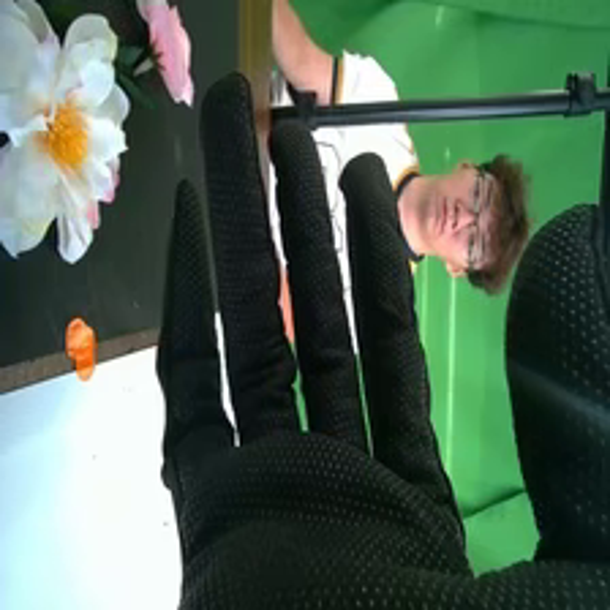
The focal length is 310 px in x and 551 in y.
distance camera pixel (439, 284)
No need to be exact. 1.3 m, roughly.
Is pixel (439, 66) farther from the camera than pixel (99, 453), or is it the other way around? I think pixel (439, 66).
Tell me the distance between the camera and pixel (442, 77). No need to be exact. Close to 1.3 m.
